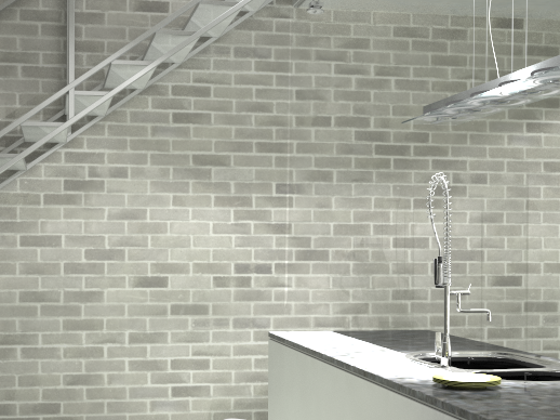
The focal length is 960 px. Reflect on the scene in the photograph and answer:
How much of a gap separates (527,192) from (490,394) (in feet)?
12.8

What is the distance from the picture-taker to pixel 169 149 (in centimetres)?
611

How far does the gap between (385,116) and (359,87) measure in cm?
26

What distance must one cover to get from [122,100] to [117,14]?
554mm

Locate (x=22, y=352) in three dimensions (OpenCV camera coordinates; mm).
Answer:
(-1603, 883, 5849)

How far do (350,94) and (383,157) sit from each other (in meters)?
0.47

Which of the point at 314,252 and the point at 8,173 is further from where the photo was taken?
the point at 314,252

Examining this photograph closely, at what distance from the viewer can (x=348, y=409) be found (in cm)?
372

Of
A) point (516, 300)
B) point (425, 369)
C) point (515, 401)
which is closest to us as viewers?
point (515, 401)

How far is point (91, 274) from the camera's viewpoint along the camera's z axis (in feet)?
19.6

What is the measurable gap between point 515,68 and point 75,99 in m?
3.09

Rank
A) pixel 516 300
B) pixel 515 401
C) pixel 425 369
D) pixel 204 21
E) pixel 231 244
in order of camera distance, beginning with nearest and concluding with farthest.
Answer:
pixel 515 401 < pixel 425 369 < pixel 204 21 < pixel 231 244 < pixel 516 300

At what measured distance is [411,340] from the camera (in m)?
4.69

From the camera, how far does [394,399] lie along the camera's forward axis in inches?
127

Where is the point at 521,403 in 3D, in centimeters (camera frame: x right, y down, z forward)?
(70, 56, 281)

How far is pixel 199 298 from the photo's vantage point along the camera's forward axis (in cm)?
612

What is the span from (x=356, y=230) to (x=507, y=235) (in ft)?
3.52

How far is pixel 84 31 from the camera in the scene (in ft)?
19.7

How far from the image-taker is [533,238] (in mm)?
6675

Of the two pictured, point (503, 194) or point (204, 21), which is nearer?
point (204, 21)

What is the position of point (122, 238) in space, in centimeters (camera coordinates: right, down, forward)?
(-100, 18, 602)

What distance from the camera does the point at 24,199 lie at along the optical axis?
19.3ft
